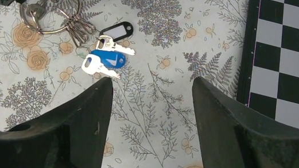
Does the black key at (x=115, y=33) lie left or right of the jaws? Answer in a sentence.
I'd say left.

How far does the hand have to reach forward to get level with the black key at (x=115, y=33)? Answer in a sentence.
It's 16.0 cm.

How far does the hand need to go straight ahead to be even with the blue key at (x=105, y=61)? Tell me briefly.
About 11.4 cm, forward only.

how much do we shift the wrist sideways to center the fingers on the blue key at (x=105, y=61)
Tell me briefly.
Around 6.1 cm to the left.

